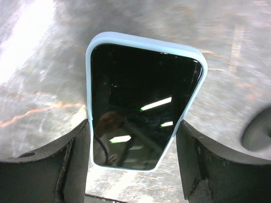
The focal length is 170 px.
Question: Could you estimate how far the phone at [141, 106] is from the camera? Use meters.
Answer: 0.125 m

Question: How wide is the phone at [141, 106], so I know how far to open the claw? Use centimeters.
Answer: 7.6 cm

